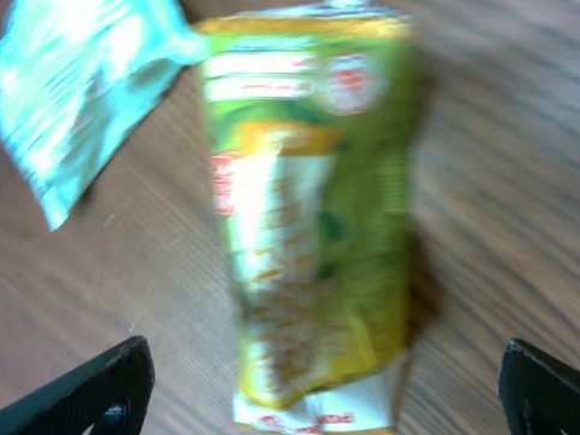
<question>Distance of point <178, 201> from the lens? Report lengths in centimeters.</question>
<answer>19.0 cm</answer>
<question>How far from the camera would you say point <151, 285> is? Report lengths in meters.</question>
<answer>0.209 m</answer>
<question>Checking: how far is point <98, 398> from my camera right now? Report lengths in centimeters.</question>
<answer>7.8 cm</answer>
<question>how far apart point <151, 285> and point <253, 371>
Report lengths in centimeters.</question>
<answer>11.5 cm</answer>
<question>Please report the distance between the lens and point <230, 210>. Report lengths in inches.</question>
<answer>4.0 in</answer>
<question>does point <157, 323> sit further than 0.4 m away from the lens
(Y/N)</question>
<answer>N</answer>
